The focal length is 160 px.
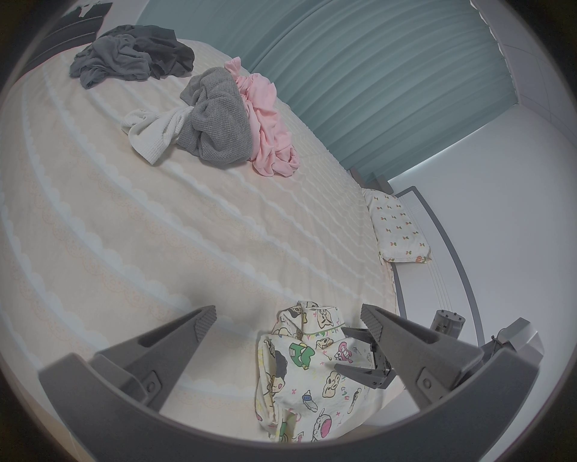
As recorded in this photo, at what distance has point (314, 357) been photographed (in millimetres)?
187

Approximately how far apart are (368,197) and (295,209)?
97.8 cm

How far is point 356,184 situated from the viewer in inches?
46.58

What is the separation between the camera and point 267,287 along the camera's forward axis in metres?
0.229

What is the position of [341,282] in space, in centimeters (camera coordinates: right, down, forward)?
(14.2, 13.6, 38.7)

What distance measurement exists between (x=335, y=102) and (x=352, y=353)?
1.571 meters

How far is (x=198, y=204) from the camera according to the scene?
0.202m

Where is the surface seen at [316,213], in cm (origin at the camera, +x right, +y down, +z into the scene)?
(8.4, -5.2, 44.7)

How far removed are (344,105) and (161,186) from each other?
1494mm

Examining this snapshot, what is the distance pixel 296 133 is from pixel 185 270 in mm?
776

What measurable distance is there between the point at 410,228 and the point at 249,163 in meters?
1.147

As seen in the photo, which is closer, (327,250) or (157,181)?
(157,181)

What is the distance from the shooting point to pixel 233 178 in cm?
27.0

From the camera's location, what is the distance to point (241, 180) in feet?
0.933

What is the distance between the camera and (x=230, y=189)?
0.844ft

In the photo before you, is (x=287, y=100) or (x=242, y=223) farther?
(x=287, y=100)

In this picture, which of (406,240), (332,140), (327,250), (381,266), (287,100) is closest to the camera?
(327,250)

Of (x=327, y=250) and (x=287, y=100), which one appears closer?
(x=327, y=250)

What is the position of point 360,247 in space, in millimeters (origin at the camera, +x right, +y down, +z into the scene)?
(305, 66, 612)

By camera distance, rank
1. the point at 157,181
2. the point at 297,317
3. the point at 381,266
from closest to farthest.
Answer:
the point at 157,181 < the point at 297,317 < the point at 381,266

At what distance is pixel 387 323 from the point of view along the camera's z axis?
0.064m

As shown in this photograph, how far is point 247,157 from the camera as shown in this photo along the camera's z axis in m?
0.278

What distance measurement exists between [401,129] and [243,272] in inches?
68.42
